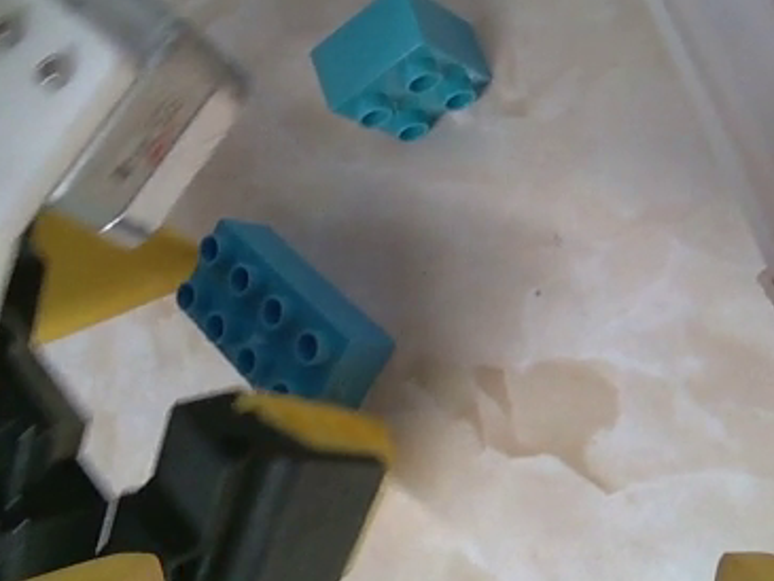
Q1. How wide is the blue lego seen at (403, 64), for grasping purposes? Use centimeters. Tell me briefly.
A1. 4.0 centimeters, roughly.

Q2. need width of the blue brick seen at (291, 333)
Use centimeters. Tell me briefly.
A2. Around 3.4 centimeters across.

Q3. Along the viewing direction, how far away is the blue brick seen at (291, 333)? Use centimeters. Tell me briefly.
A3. 22.5 centimeters or so.

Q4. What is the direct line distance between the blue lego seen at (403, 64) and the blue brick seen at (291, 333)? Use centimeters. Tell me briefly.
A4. Around 7.7 centimeters.

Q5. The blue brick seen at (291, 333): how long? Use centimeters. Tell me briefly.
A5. It measures roughly 6.5 centimeters.

